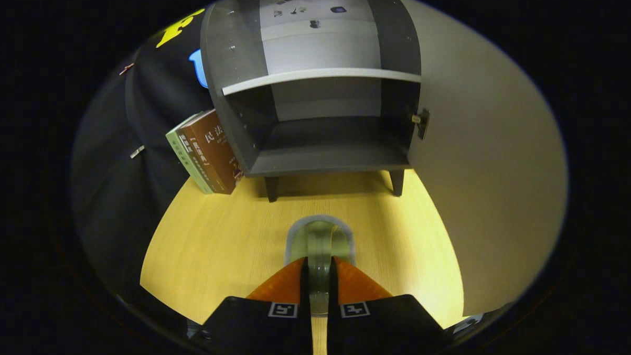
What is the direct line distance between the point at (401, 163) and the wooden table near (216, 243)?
The actual distance between the point at (401, 163) and the wooden table near (216, 243) is close to 44.5cm.
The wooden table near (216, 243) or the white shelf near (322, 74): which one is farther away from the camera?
Of the wooden table near (216, 243) and the white shelf near (322, 74), the one with the larger depth is the wooden table.
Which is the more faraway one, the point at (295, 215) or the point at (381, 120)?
Of the point at (295, 215) and the point at (381, 120), the one with the larger depth is the point at (381, 120).
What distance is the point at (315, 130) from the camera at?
The distance between the lens and the point at (315, 130) is 44.3cm.
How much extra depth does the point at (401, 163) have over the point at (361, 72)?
In this image, the point at (401, 163) is behind the point at (361, 72) by roughly 8.7cm.
